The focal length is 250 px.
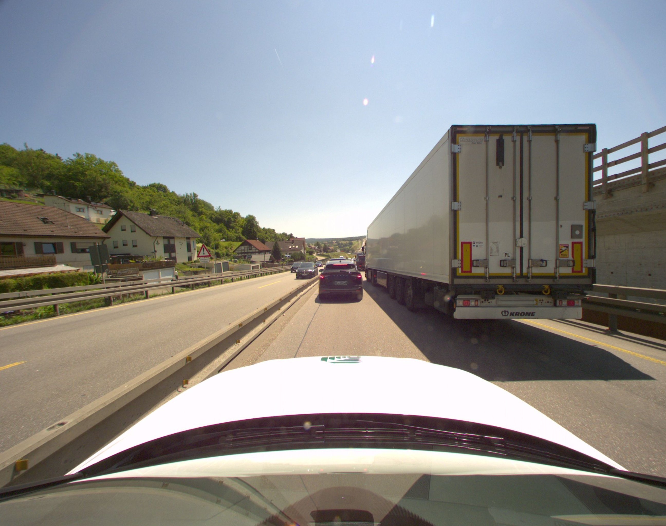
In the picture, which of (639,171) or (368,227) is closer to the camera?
(639,171)

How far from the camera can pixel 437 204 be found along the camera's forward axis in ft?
16.9

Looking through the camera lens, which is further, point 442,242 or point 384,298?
point 384,298

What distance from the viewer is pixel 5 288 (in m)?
20.4

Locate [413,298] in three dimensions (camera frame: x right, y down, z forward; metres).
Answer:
(2.25, 1.09, 7.45)

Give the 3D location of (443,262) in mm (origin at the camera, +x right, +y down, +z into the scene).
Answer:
(2095, 22, 4954)

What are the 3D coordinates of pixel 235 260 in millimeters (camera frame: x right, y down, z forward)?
(-30534, -320, 74437)

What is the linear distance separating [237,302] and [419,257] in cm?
751

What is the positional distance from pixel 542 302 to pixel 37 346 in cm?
981

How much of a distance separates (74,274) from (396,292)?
107ft

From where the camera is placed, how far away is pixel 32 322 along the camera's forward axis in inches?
320

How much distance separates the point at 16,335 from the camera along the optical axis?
5.99 m

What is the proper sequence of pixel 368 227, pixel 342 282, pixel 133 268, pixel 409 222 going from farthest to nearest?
1. pixel 133 268
2. pixel 368 227
3. pixel 342 282
4. pixel 409 222

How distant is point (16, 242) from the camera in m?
23.9

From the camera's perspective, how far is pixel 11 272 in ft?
72.9

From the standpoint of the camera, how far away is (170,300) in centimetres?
1158

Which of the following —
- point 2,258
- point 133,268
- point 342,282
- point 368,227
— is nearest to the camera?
point 342,282

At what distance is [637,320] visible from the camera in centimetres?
549

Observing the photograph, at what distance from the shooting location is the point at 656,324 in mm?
5151

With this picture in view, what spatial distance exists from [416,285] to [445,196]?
2809 millimetres

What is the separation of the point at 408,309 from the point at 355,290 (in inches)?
88.6

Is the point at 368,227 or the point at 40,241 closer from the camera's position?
the point at 368,227

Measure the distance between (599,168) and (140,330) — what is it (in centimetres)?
1002
